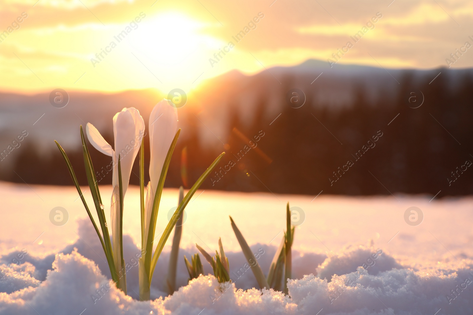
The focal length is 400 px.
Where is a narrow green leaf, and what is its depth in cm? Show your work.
Pixel: (99, 206)
Endpoints: (80, 127), (116, 281)
Size in the image = sqrt((116 - 80)^2 + (281 - 127)^2) = 158 px
True size ≈ 8.0 cm
Distance = focal length * true size / size in the image = 400 * 8.0 / 158 = 20.3 cm
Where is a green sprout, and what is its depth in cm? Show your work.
Pixel: (277, 260)
Endpoints: (278, 290), (287, 202)
Size in the image = sqrt((287 - 278)^2 + (290 - 202)^2) = 88 px
True size ≈ 5.1 cm
Distance = focal length * true size / size in the image = 400 * 5.1 / 88 = 23.2 cm
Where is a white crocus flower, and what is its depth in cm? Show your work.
Pixel: (156, 165)
Endpoints: (142, 298), (166, 99)
Size in the image = sqrt((166 - 142)^2 + (298 - 99)^2) = 200 px
True size ≈ 9.8 cm
Distance = focal length * true size / size in the image = 400 * 9.8 / 200 = 19.6 cm
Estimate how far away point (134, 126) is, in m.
0.19
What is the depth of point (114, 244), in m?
0.21
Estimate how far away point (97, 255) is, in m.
0.24
